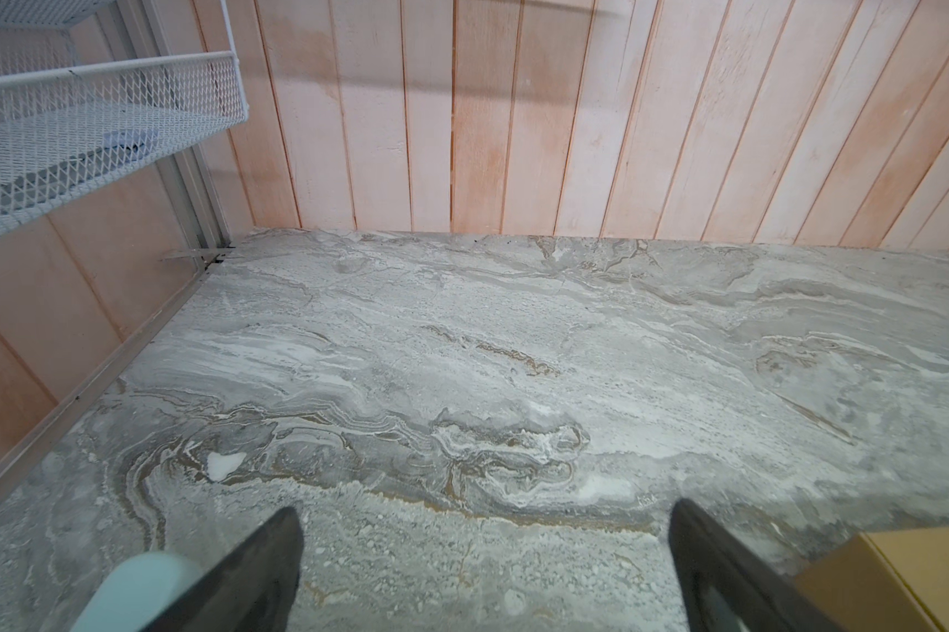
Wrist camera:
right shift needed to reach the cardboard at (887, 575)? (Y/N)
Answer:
Y
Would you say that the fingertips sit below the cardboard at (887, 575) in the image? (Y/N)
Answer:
N
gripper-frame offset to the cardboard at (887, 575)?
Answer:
right: 0.165 m / down: 0.072 m / forward: 0.027 m
